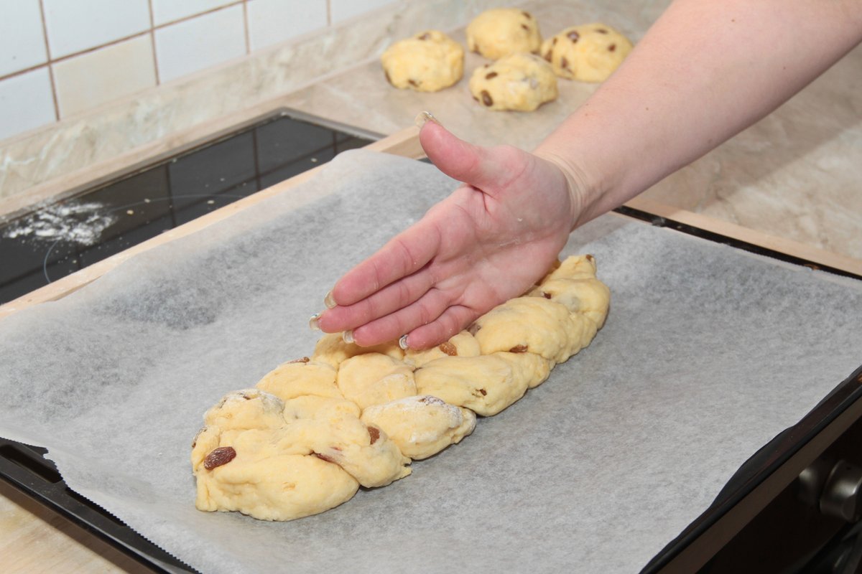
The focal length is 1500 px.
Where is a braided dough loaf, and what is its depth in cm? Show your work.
Location: (384, 402)
Edges: (198, 488), (608, 299)
Size in pixels = √((608 − 198)² + (488 − 299)²) = 451 px
Physical size ≈ 30.2 cm
Distance from the camera = focal length × physical size ÷ size in pixels = 1500 × 30.2 ÷ 451 = 100.4 cm
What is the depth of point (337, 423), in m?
0.97
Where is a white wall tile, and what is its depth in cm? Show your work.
Location: (104, 74)
Edges: (57, 95), (151, 55)
Size in pixels = √((151 − 57)² + (95 − 55)²) = 102 px
Physical size ≈ 9.8 cm
Distance from the camera = focal length × physical size ÷ size in pixels = 1500 × 9.8 ÷ 102 = 144.1 cm
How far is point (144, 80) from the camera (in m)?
1.47
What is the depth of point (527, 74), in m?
1.56
